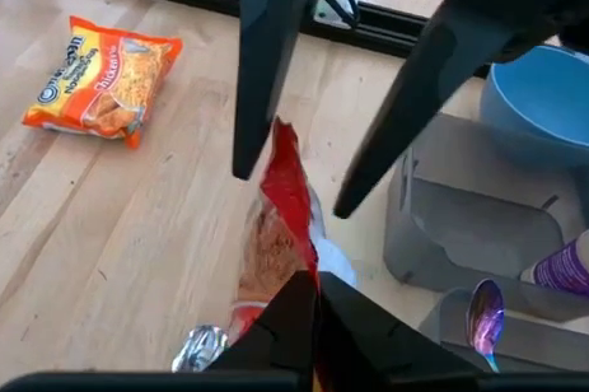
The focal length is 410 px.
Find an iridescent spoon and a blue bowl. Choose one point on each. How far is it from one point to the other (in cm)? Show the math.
Iridescent spoon: at (486, 309), depth ~ 27.8 cm
Blue bowl: at (554, 99), depth ~ 46.0 cm
Difference in the image plane ~ 26.1 cm
Depth difference = 46.0 - 27.8 = 18.2 cm
Total distance = sqrt(difference in the image plane**2 + depth difference**2) = sqrt(26.1**2 + 18.2**2) = 31.8 cm
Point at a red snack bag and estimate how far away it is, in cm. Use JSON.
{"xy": [279, 250], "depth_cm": 11.7}
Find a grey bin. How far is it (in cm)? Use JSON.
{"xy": [482, 214], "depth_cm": 40.8}
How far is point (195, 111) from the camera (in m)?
0.44
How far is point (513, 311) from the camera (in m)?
0.35
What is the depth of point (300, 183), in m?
0.12
